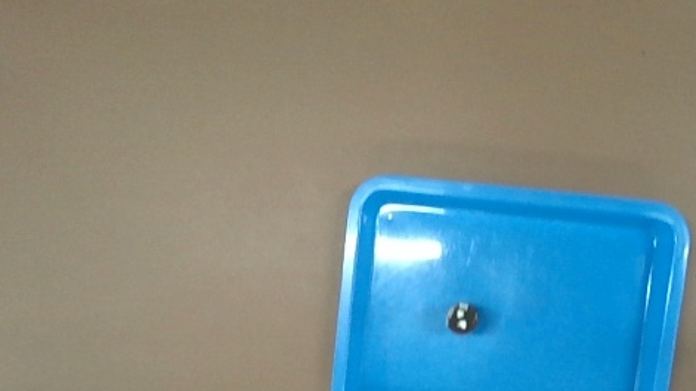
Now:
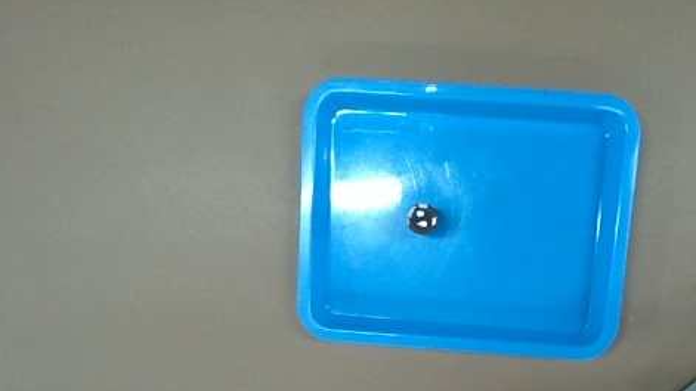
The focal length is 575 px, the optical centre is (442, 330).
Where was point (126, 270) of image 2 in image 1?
[164, 350]
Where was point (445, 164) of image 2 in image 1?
[488, 263]
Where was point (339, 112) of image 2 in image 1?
[384, 208]
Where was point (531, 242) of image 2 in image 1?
[572, 345]
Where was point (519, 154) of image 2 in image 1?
[563, 255]
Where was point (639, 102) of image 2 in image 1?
[688, 209]
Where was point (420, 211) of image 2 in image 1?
[460, 311]
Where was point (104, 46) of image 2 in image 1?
[163, 136]
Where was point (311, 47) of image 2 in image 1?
[360, 144]
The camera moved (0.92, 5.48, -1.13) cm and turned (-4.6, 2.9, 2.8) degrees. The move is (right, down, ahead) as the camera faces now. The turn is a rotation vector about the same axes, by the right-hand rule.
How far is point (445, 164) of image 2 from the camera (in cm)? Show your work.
In image 1: (488, 263)
Lens distortion: small
Corrected for the turn = (488, 263) rotated by (4.6, -2.9, -2.8) degrees = (455, 214)
Parallax in y = 214 − 164 = 50 px
Pixels from centre = 214 − 330 = -116 px
Depth = (focal length × move down − pixels from centre × move ahead) / parallax = (575 × 5.48 − (-116) × (-1.13)) / 50 = (3151 − 131.08) / 50 = 3019.92 / 50 = 60.4 cm
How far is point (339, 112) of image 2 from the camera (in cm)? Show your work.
In image 1: (384, 208)
Lens distortion: small
Corrected for the turn = (384, 208) rotated by (4.6, -2.9, -2.8) degrees = (346, 162)
Parallax in y = 162 − 112 = 50 px
Pixels from centre = 162 − 330 = -168 px
Depth = (focal length × move down − pixels from centre × move ahead) / parallax = (575 × 5.48 − (-168) × (-1.13)) / 50 = (3151 − 189.84) / 50 = 2961.16 / 50 = 59.2 cm
